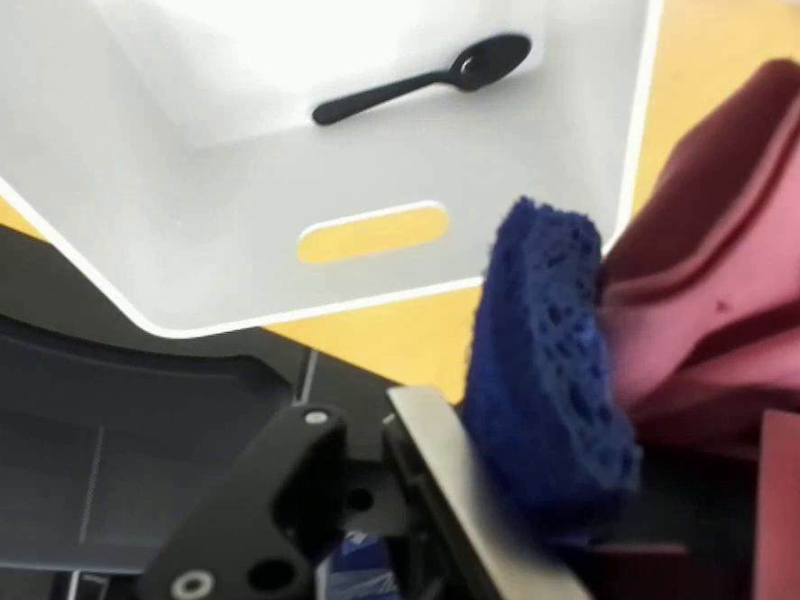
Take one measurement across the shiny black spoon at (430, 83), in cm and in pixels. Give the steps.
Physical size ≈ 15.4 cm
Opposite edges: (327, 125), (530, 44)
Apparent size = √((530 − 327)² + (125 − 44)²) = 219 px
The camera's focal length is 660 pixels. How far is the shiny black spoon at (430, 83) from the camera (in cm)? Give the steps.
Distance from the camera = focal length × physical size / apparent size = 660 × 15.4 / 219 = 46.4 cm
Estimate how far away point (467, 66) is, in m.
0.45
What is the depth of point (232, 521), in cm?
9.4
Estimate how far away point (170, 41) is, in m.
0.43
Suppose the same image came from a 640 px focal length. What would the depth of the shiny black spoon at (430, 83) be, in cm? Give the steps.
Distance from the camera = focal length × physical size / apparent size = 640 × 15.4 / 219 = 45.0 cm
